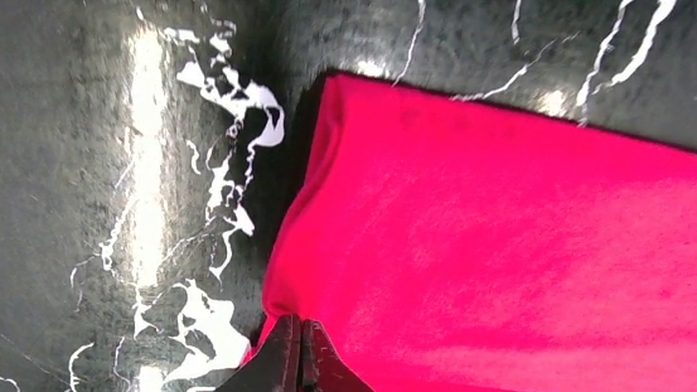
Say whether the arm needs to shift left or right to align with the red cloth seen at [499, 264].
right
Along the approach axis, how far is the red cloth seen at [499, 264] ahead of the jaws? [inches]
Looks like 0.9 in.
